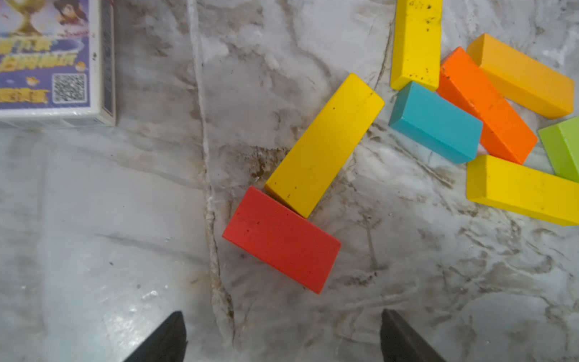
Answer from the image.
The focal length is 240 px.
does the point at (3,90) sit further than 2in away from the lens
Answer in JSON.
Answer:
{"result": true}
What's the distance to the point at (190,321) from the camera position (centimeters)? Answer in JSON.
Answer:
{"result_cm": 12.6}
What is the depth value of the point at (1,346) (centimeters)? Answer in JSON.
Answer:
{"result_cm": 10.7}
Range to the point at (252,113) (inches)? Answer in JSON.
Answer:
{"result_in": 6.0}
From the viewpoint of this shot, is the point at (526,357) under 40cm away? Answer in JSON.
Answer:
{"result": true}
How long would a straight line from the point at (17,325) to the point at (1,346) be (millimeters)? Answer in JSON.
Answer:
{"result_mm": 10}
